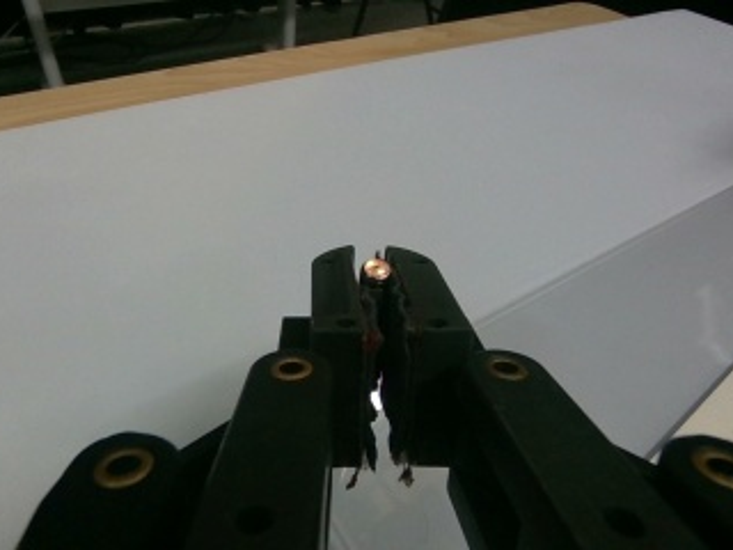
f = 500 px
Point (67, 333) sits 6.0 in from the camera.
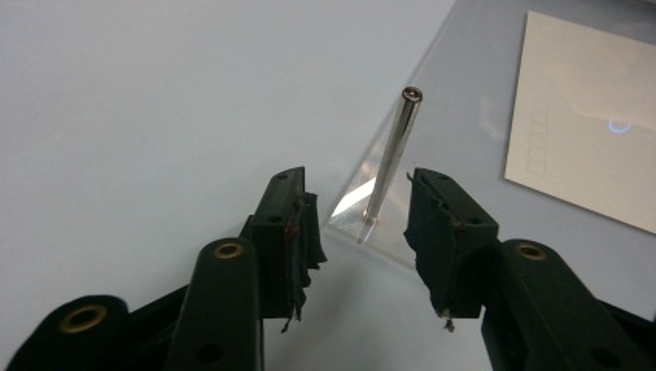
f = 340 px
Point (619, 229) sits 6.3 in from the camera.
